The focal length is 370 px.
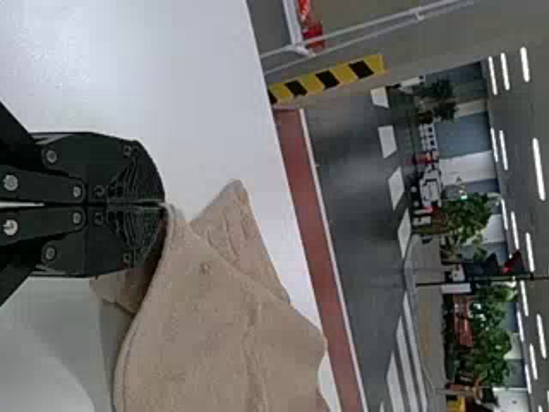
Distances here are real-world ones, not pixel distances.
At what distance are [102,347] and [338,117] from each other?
4.126m

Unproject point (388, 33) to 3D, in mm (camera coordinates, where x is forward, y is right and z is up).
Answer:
(1837, 576, 869)

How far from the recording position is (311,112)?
3.353 m

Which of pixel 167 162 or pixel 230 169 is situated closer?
pixel 167 162

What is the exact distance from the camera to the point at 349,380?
3104mm

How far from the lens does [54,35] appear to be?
0.262 meters

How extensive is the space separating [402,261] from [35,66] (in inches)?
260.03

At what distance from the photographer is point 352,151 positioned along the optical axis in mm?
4437

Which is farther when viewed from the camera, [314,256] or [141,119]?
[314,256]

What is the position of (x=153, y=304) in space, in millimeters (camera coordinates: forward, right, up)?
(286, -92, -75)

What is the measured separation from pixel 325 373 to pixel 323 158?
297.1 cm

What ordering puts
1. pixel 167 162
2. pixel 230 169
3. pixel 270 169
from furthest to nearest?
1. pixel 270 169
2. pixel 230 169
3. pixel 167 162

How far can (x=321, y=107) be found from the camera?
3.647 meters

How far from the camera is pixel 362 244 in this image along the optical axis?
419.7 centimetres

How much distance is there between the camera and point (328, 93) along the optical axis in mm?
2445

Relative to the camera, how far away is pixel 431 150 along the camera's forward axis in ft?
28.358

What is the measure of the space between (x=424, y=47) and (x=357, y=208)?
2.585 meters

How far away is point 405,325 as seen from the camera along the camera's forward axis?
219.73 inches

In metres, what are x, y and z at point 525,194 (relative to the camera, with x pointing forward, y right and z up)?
(7.636, 5.344, 0.239)

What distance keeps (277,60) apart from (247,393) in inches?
74.40

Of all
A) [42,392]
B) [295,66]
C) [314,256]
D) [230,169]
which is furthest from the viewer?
[314,256]

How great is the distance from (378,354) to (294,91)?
122.55 inches
